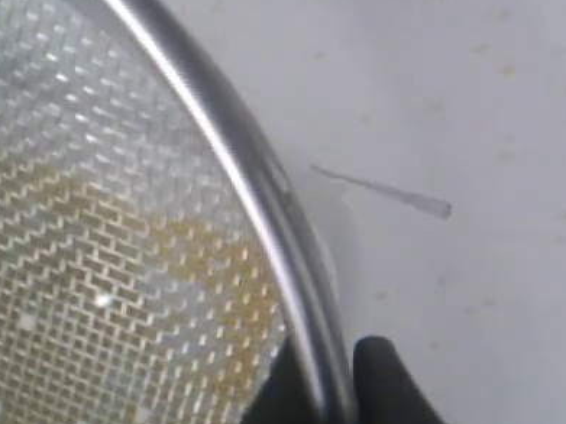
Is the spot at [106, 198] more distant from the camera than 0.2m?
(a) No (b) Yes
a
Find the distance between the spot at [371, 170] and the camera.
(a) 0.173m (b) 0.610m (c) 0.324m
a
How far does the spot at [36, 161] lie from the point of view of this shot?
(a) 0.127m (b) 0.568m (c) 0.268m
a
